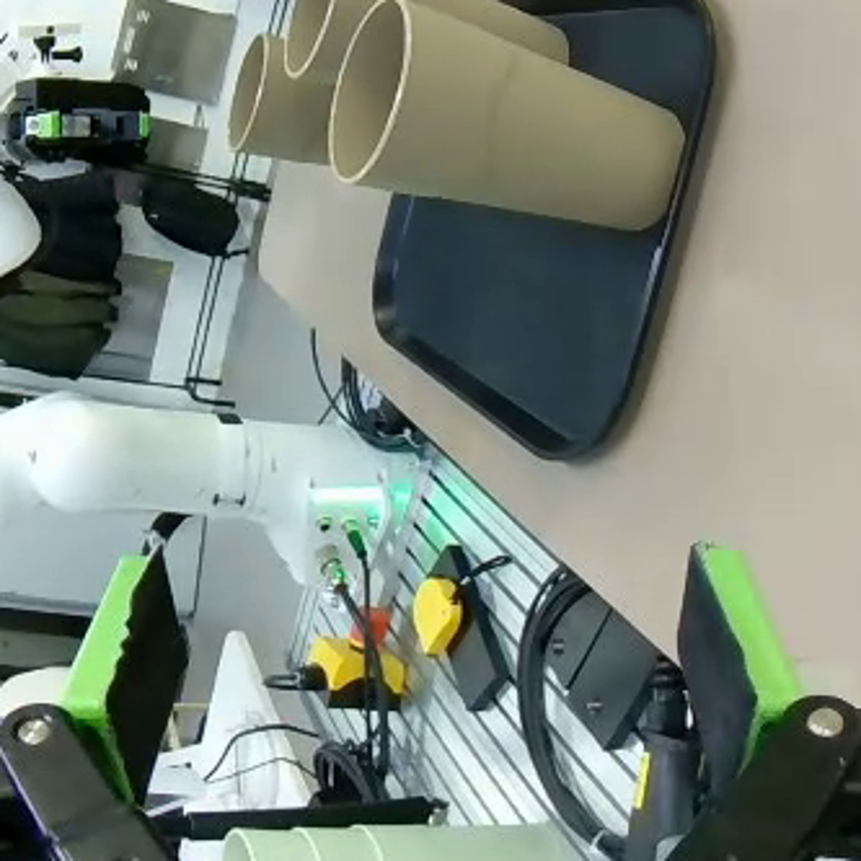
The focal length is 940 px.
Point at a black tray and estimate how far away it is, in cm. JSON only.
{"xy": [518, 308], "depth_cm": 56.2}
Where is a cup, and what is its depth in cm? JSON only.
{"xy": [448, 112], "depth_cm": 37.7}
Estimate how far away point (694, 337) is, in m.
0.42
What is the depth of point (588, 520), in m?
0.47
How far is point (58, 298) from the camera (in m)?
3.90
